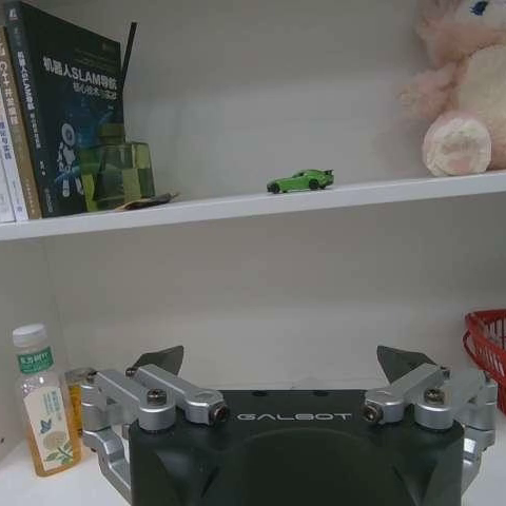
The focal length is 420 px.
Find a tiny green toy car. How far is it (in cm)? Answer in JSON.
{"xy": [300, 182], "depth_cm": 49.2}
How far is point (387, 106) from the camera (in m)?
0.638
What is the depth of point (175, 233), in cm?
71.8
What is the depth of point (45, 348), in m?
0.558
